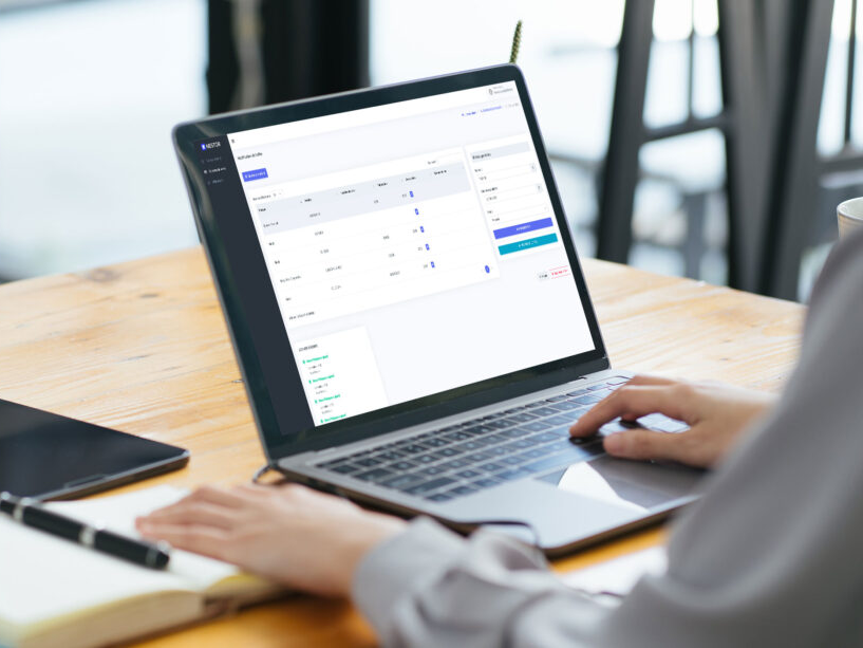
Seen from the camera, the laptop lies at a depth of 120 cm.
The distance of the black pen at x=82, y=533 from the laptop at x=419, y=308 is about 30 cm.
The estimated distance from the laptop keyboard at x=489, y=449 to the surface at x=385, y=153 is 21 cm.
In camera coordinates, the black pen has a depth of 100 cm.
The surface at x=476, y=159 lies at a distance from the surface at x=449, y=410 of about 18 cm.
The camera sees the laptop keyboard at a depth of 114 cm.
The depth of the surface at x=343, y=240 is 118 cm.
